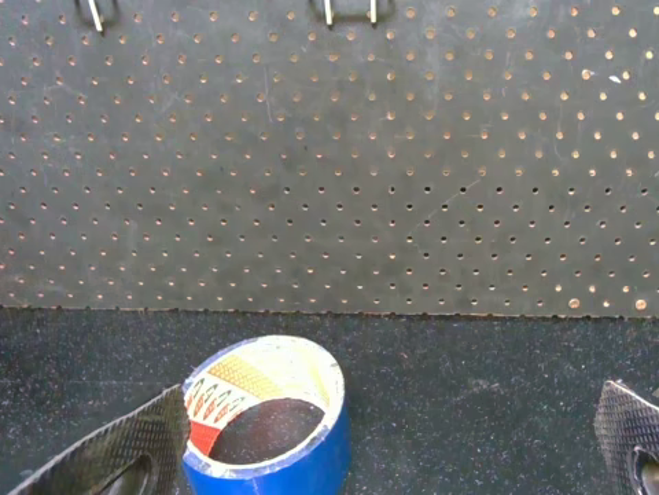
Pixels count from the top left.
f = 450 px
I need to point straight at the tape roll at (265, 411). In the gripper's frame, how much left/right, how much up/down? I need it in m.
0.083 left / 0.150 down
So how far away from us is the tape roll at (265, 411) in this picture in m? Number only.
0.284
